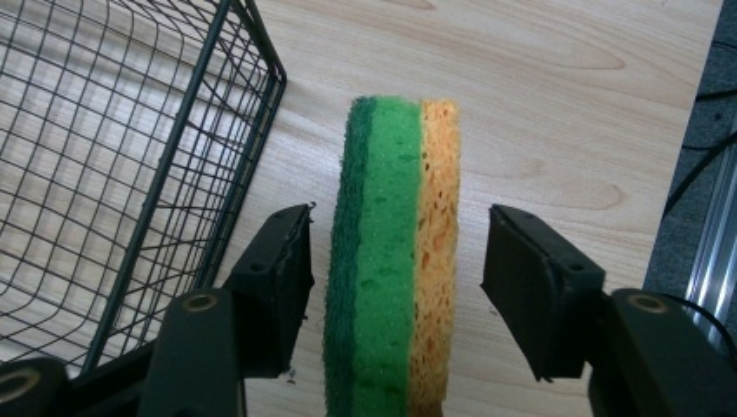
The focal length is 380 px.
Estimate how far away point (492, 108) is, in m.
0.178
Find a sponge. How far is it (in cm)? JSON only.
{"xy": [395, 226], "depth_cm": 7.6}
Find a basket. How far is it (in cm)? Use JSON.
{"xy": [145, 82], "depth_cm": 17.5}
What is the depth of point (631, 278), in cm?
17.6
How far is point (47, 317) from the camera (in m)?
0.173
